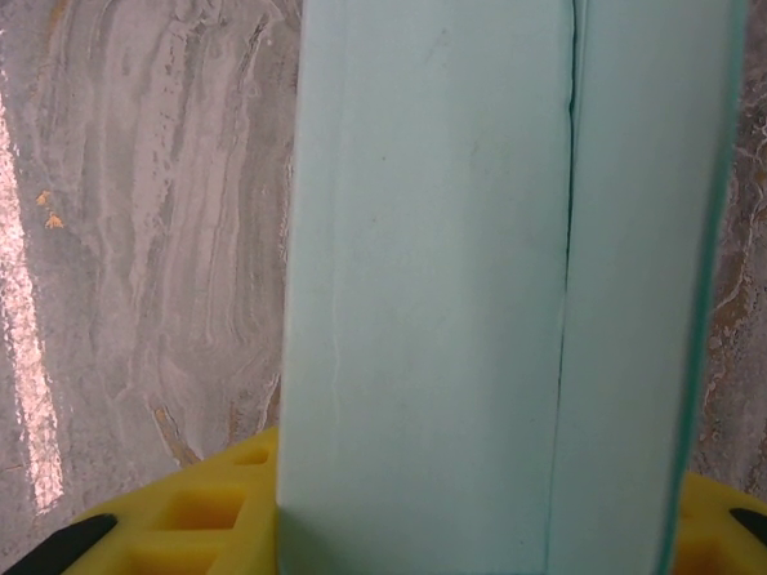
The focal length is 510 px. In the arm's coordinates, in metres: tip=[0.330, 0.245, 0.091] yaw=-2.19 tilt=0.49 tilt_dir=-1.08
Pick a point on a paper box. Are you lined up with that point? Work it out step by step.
Paper box: pixel (440, 277)
Where the gripper would land: (419, 456)
Error right in the image ~ -0.002 m
Error up in the image ~ 0.034 m
Image right, in the arm's axes = (cos(yaw), sin(yaw)) = (cos(-2.19), sin(-2.19)) = (-0.580, -0.814)
Image up, in the arm's axes = (-sin(yaw), cos(yaw)) = (0.814, -0.580)
Move = error right * image right + error up * image up = -0.002 * (-0.580, -0.814) + 0.034 * (0.814, -0.580) = (0.029, -0.018) m
Goal = tip + move = (0.330, 0.245) + (0.029, -0.018) = (0.359, 0.227) m
Distance to move = sqrt(0.029**2 + (-0.018)**2) = 0.034 m
Lined up (within 0.02 m)? 0.034 >= 0.02, so no
